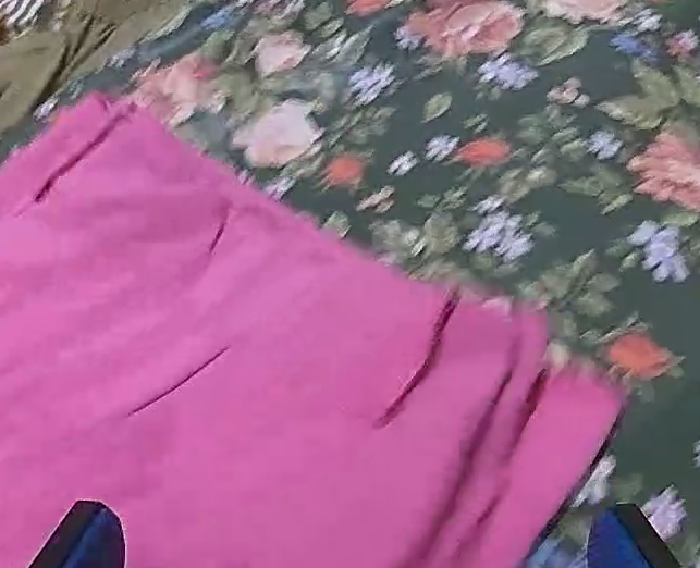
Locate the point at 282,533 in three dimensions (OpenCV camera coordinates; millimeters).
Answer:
(-15, 55, 142)

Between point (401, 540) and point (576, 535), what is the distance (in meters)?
0.054

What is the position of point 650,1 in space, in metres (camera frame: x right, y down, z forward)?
(0.182, -0.177, 0.359)

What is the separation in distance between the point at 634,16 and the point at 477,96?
12.7 centimetres

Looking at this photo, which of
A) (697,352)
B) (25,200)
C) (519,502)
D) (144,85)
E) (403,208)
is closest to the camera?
(519,502)

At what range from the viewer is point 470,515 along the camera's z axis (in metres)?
0.151

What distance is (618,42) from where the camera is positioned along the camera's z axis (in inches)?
12.76

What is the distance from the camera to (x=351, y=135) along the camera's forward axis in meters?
0.328

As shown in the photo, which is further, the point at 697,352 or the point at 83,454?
the point at 697,352

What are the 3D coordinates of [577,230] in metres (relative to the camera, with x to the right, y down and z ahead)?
(0.087, -0.022, 0.249)

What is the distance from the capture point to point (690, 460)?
17.7 cm

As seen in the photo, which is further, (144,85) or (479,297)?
(144,85)

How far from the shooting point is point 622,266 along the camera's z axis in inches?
9.09

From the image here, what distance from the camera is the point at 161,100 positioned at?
0.348 metres

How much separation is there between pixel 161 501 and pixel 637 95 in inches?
11.15

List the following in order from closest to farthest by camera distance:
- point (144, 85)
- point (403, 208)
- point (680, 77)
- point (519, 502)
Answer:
point (519, 502), point (403, 208), point (680, 77), point (144, 85)

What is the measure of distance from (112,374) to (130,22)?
50.9 centimetres

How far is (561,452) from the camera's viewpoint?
0.167 m

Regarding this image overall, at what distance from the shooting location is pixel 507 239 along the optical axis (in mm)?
249

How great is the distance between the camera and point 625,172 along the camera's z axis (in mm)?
277

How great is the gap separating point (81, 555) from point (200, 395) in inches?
3.00

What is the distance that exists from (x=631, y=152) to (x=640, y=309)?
0.101 metres

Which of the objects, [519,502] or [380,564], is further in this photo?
[519,502]
